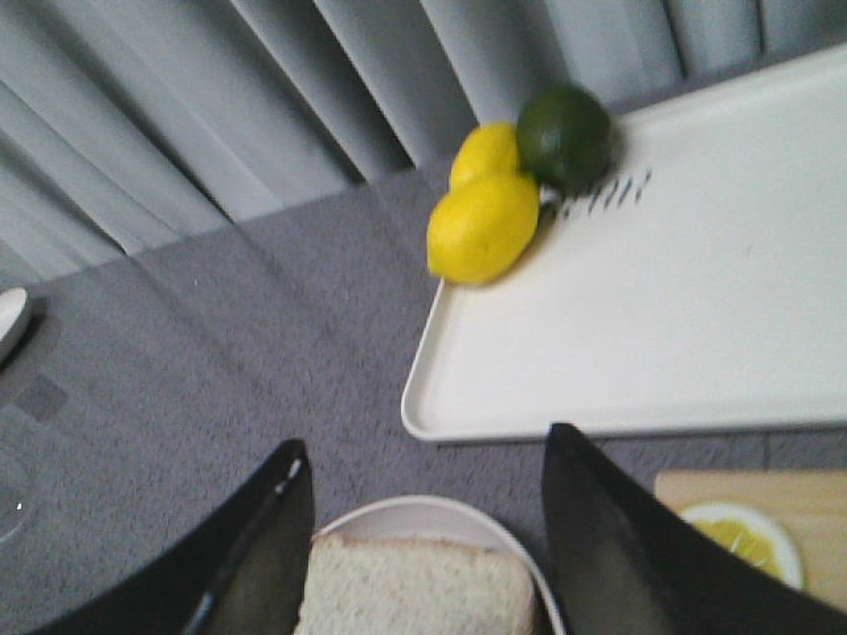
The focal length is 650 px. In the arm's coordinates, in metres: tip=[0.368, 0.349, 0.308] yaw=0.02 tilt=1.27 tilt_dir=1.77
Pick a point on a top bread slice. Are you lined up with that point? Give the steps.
Top bread slice: at (399, 585)
Where the gripper would land if it went straight down: below the picture
Gap right in the picture ≈ -0.107 m
Gap up in the picture ≈ 0.073 m
Picture right, in the arm's axes = (cos(yaw), sin(yaw)) = (cos(0.02), sin(0.02)) = (1.000, 0.020)
Picture up, in the arm's axes = (-sin(yaw), cos(yaw)) = (-0.020, 1.000)
Move = gap right × picture right + gap up × picture up = -0.107 × (1.000, 0.020) + 0.073 × (-0.020, 1.000) = (-0.108, 0.071) m
New position = tip + move = (0.368, 0.349) + (-0.108, 0.071) = (0.260, 0.420) m
Distance to move = √((-0.108)² + 0.071²) = 0.129 m
Lined up (within 0.02 m)? 0.129 ≥ 0.02, so no
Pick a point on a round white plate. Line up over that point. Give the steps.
Round white plate: at (404, 516)
Where the gripper would land if it went straight down: below the picture
Gap right in the picture ≈ -0.114 m
Gap up in the picture ≈ 0.116 m
Picture right, in the arm's axes = (cos(yaw), sin(yaw)) = (cos(0.02), sin(0.02)) = (1.000, 0.020)
Picture up, in the arm's axes = (-sin(yaw), cos(yaw)) = (-0.020, 1.000)
Move = gap right × picture right + gap up × picture up = -0.114 × (1.000, 0.020) + 0.116 × (-0.020, 1.000) = (-0.116, 0.114) m
New position = tip + move = (0.368, 0.349) + (-0.116, 0.114) = (0.252, 0.463) m
Distance to move = √((-0.116)² + 0.114²) = 0.163 m
Lined up before moving (within 0.02 m)? 0.163 ≥ 0.02, so no
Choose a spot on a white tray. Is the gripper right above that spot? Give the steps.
White tray: at (675, 307)
Where the gripper would land if it went straight down: below the picture
Gap right in the picture ≈ 0.047 m
Gap up in the picture ≈ 0.210 m
Picture right, in the arm's axes = (cos(yaw), sin(yaw)) = (cos(0.02), sin(0.02)) = (1.000, 0.020)
Picture up, in the arm's axes = (-sin(yaw), cos(yaw)) = (-0.020, 1.000)
Move = gap right × picture right + gap up × picture up = 0.047 × (1.000, 0.020) + 0.210 × (-0.020, 1.000) = (0.043, 0.211) m
New position = tip + move = (0.368, 0.349) + (0.043, 0.211) = (0.411, 0.560) m
Distance to move = √(0.043² + 0.211²) = 0.215 m
Lined up (within 0.02 m)? 0.215 ≥ 0.02, so no
